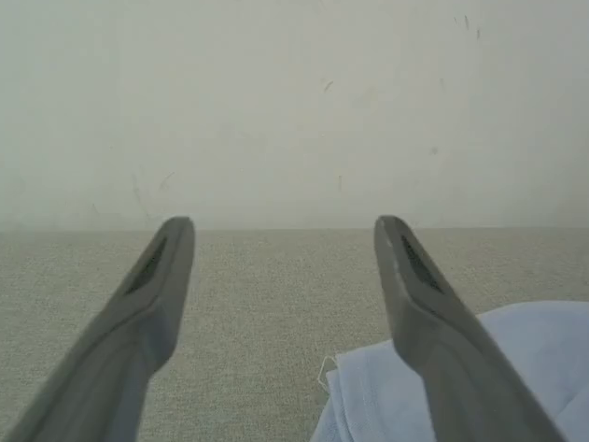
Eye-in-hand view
[INFO] Euclidean distance the spot at pixel (469, 382) to the spot at pixel (38, 168) (centimeters): 61.0
[INFO] sensor-to-spot at pixel (469, 382) distance (centimeters): 6.9
[INFO] the spot at pixel (2, 249) vs the spot at pixel (38, 168) closest: spot at pixel (2, 249)
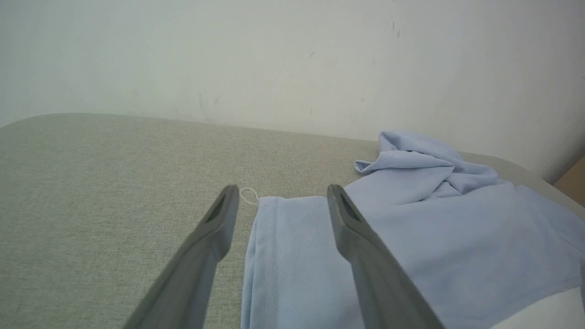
[INFO] Euclidean distance the spot at pixel (83, 90) to the spot at pixel (461, 115) (centimeters): 96.5
[INFO] sensor-to-spot at pixel (156, 146) distance (centimeters): 30.4
[INFO] the spot at pixel (459, 36) vs the spot at pixel (461, 115) closest: spot at pixel (459, 36)
